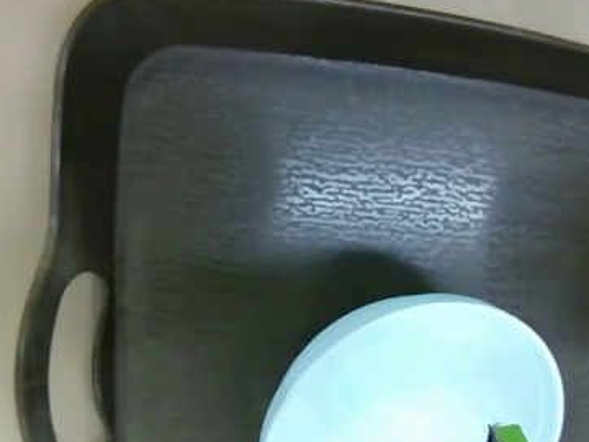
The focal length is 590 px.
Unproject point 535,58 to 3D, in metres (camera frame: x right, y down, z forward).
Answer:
(0.100, -0.068, 0.227)

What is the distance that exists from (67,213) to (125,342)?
0.195 feet

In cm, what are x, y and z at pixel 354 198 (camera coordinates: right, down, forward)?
(2.3, -0.9, 22.9)

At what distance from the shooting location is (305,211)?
8.86 inches

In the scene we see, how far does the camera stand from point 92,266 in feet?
0.670

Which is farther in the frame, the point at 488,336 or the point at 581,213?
the point at 581,213

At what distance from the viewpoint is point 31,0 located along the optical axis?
184 millimetres

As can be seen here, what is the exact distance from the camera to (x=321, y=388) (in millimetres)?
182

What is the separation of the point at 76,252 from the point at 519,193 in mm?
183

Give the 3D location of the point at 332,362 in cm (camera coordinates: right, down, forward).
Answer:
(1.2, 4.4, 18.2)

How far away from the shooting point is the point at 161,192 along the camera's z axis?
0.210 m

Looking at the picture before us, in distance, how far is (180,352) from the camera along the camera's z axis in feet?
0.738

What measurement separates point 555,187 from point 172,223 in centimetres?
16.9

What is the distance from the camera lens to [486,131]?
23.7cm

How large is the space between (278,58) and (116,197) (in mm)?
77

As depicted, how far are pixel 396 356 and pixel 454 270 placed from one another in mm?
71

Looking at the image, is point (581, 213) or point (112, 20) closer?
point (112, 20)

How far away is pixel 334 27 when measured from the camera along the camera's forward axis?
0.204 metres

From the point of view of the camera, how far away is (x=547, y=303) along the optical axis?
0.265 m

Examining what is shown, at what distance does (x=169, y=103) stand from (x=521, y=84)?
0.144 m
